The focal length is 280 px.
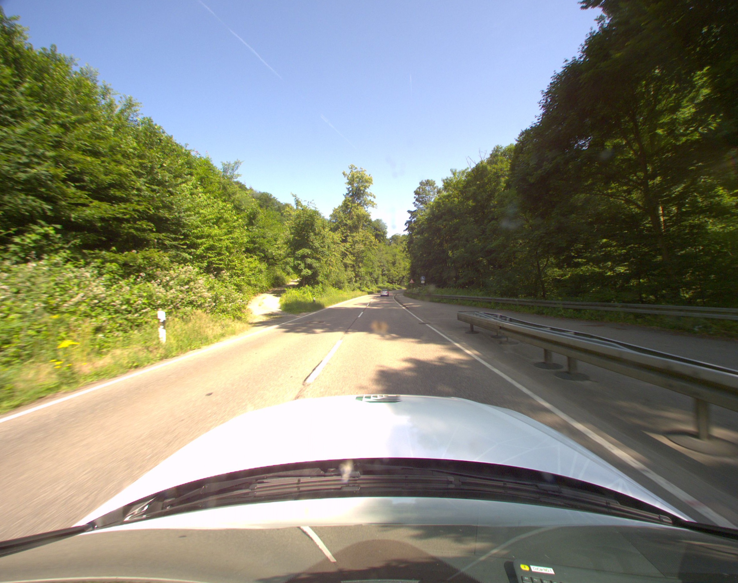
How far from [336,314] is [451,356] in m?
13.1

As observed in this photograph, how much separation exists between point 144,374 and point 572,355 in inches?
295

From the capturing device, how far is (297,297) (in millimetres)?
25209

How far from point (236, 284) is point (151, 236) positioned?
22.6 ft

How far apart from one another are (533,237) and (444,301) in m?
12.8

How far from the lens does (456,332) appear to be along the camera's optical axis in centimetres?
991

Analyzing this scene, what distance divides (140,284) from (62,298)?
2996 millimetres

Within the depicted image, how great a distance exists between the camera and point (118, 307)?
815 centimetres

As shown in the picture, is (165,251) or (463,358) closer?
(463,358)

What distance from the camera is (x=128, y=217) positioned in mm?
9796

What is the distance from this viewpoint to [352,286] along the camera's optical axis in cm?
6522

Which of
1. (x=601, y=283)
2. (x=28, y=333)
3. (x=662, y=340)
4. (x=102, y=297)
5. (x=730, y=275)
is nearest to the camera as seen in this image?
(x=28, y=333)

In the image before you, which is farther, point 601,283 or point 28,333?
point 601,283

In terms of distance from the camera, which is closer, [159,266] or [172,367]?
[172,367]

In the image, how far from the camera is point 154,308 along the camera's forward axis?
9.54 metres

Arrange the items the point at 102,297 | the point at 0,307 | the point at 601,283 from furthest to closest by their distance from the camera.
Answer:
the point at 601,283
the point at 102,297
the point at 0,307

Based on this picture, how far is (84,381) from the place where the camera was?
488 centimetres

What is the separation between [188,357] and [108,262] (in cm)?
679

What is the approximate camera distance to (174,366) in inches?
226

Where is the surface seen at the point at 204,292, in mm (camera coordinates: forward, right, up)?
(12725, -7811, -123)

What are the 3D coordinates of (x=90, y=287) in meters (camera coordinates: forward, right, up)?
(8.06, -8.26, 0.07)

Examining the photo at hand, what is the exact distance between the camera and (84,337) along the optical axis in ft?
18.6

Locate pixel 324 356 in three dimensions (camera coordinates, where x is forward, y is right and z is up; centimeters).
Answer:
(655, -118, -156)
